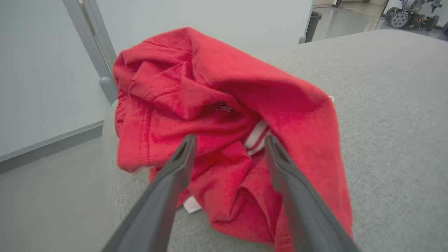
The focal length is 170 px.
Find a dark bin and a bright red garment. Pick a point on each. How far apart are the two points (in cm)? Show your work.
Dark bin: at (316, 16), depth ≈ 99.3 cm
Bright red garment: at (201, 90), depth ≈ 11.1 cm
Offset in the image plane ≈ 84.6 cm
Depth offset = 99.3 - 11.1 = 88.2 cm
Straight-line distance = √(offset in the image plane² + depth offset²) = √(84.6² + 88.2²) = 122.2 cm
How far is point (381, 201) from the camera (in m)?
0.135
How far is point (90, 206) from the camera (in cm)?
48.5
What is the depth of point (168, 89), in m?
0.125
